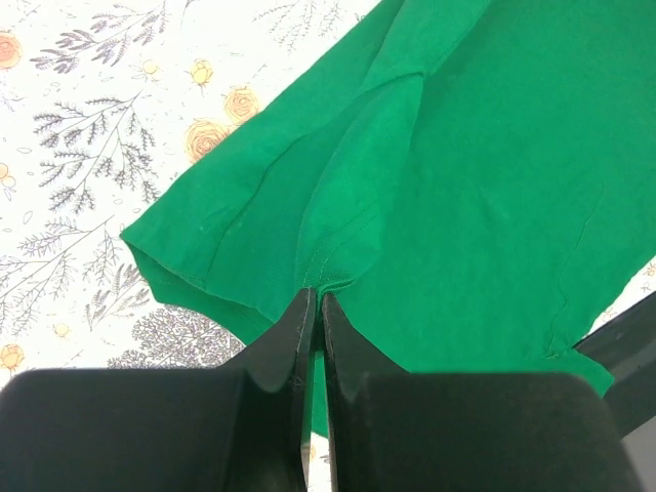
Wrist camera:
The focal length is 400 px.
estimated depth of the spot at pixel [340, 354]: 8.7 cm
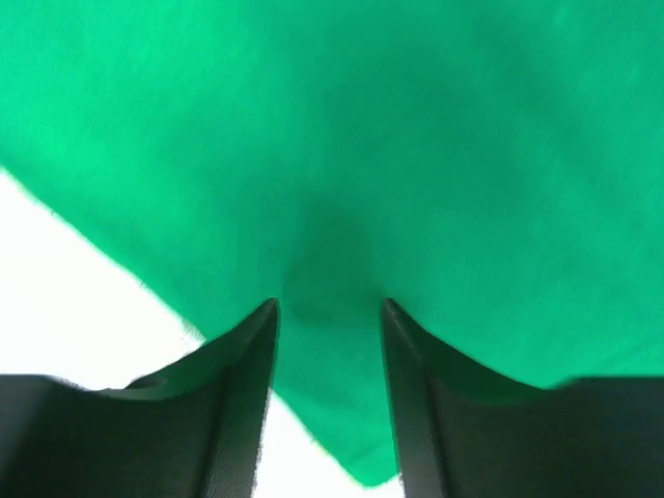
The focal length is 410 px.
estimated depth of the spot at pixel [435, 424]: 7.3 cm
